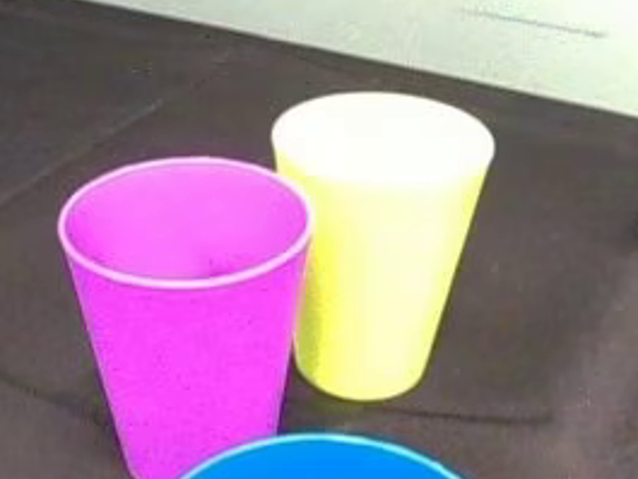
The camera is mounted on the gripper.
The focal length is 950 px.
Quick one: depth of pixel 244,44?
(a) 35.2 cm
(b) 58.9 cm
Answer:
(b)
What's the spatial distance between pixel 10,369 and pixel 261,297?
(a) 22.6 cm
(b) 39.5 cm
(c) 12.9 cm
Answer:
(c)
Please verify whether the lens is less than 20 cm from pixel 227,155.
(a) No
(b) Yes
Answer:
(a)
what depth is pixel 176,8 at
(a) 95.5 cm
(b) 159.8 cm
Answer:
(a)
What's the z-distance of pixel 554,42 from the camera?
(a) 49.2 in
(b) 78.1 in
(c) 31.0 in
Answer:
(c)
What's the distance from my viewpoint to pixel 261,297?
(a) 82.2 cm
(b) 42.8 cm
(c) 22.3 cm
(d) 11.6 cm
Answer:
(c)
